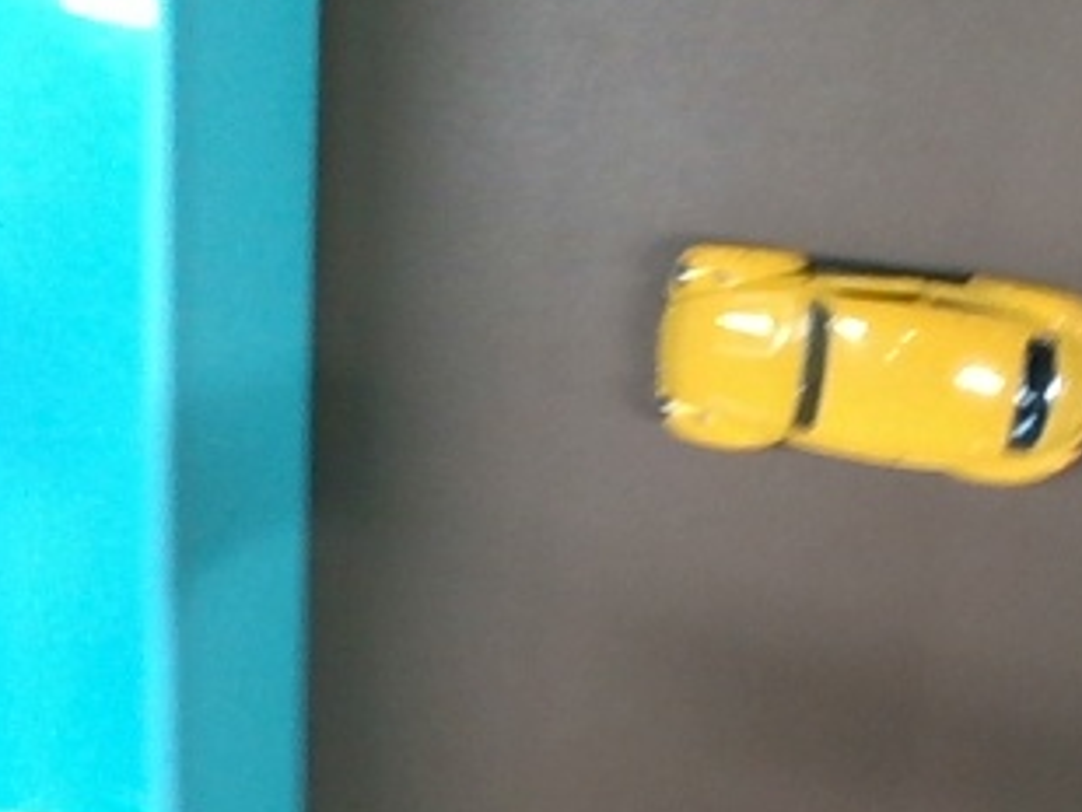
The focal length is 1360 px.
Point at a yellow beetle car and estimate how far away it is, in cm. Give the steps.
Location: (971, 376)
Endpoints: (871, 461), (895, 270)
Apparent size = √((895 - 871)² + (461 - 270)²) = 193 px
Actual size ≈ 4.5 cm
Distance from the camera = focal length × actual size / apparent size = 1360 × 4.5 / 193 = 31.7 cm
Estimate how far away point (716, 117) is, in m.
0.32
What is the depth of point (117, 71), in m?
0.34
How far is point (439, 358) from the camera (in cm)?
34.7
